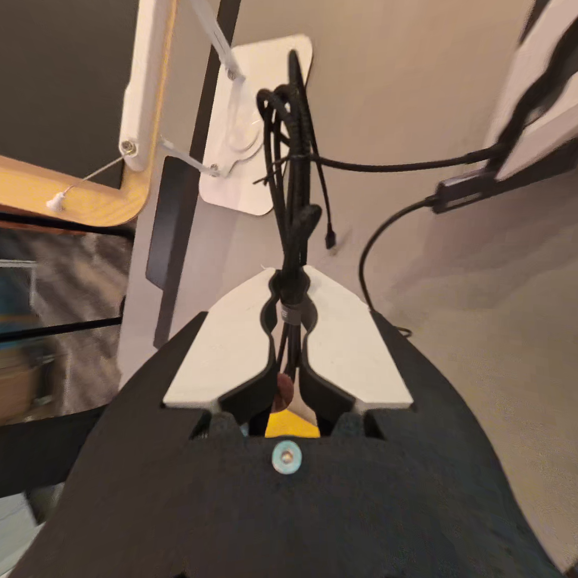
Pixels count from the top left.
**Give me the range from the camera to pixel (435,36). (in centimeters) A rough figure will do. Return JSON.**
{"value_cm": 24}

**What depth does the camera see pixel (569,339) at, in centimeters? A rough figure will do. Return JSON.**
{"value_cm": 20}

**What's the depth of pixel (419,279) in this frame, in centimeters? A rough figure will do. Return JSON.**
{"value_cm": 25}

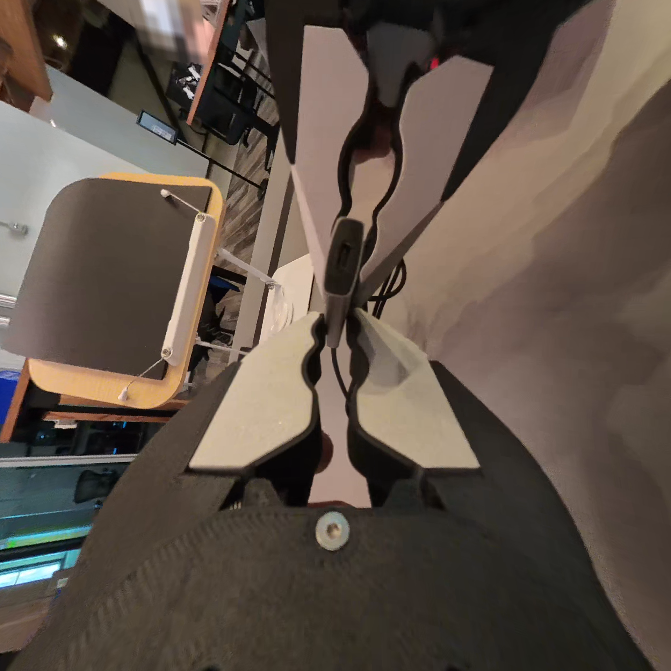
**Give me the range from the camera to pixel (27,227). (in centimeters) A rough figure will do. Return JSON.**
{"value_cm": 330}

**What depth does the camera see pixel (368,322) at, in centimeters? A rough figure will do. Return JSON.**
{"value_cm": 11}

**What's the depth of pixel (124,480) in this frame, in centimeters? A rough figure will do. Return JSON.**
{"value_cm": 6}

